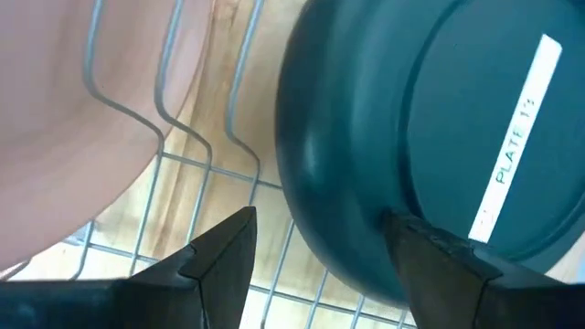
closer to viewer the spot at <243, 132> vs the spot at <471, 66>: The spot at <471, 66>
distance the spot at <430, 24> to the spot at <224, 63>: 11.6 centimetres
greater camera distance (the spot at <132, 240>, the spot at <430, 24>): The spot at <132, 240>
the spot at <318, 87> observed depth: 10.3 centimetres
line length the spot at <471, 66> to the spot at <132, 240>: 20.1 centimetres
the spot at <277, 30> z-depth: 17.6 centimetres
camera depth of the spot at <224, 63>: 17.6 centimetres
